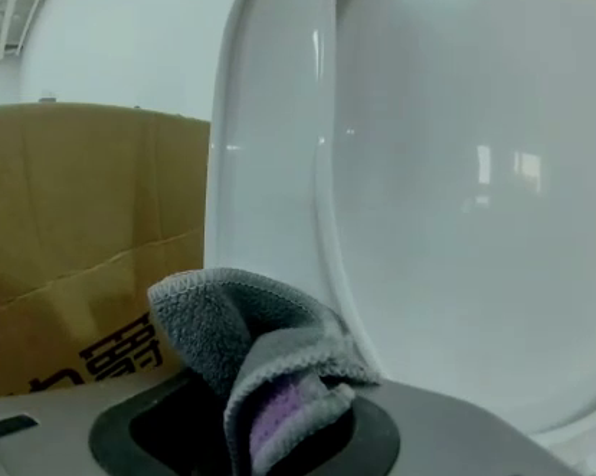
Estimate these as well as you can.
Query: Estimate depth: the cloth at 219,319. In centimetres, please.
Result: It's about 7.6 cm away.
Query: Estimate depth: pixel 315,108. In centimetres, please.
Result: It's about 9.6 cm away.
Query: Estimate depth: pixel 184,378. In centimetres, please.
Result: It's about 6.6 cm away.
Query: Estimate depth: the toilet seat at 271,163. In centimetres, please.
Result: It's about 10.6 cm away.
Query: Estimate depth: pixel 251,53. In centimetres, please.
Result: It's about 9.8 cm away.
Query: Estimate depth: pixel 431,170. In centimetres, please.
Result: It's about 9.0 cm away.
